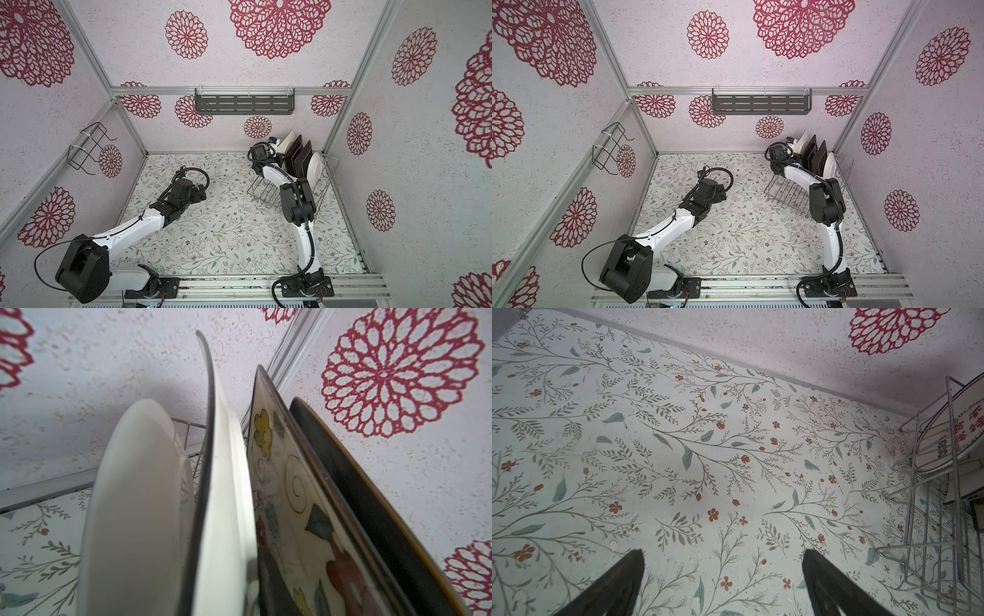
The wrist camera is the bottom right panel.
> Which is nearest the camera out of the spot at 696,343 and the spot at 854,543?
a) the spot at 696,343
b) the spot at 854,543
b) the spot at 854,543
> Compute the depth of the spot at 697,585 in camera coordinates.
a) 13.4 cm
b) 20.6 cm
b) 20.6 cm
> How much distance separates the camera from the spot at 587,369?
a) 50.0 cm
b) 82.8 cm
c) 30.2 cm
c) 30.2 cm
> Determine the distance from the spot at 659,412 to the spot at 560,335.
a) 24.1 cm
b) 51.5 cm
a) 24.1 cm
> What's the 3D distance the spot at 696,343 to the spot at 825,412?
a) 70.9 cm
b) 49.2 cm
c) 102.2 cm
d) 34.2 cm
d) 34.2 cm
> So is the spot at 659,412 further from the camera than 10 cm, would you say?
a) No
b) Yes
b) Yes
